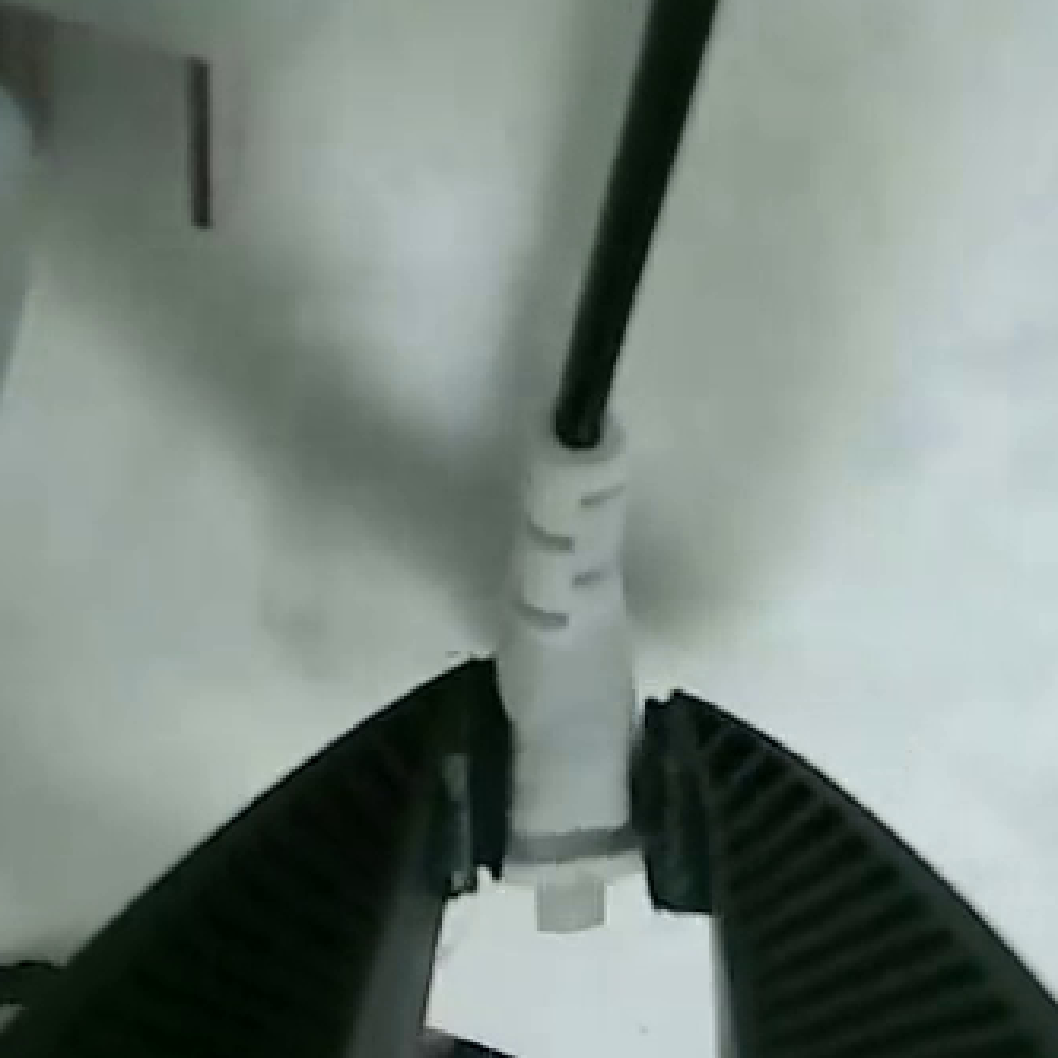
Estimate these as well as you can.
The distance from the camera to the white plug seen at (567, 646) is 12 cm.
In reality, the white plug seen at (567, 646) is 1 cm wide.
